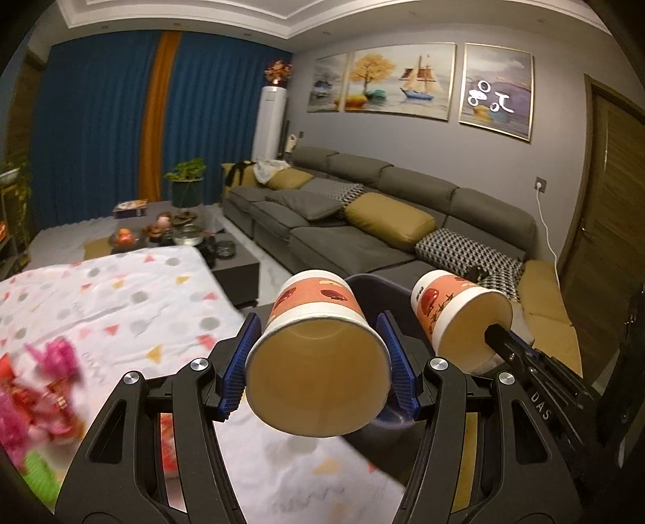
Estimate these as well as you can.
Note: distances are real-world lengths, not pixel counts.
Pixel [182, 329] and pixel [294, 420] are 0.31 m apart.
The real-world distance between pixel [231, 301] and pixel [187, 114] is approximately 2.74 m.
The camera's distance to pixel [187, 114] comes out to 2.40 m.
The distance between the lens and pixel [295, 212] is 1.86 m.
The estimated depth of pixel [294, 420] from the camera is 0.08 m.
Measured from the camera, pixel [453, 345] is 0.15 m away.
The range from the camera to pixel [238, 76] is 2.54 m.
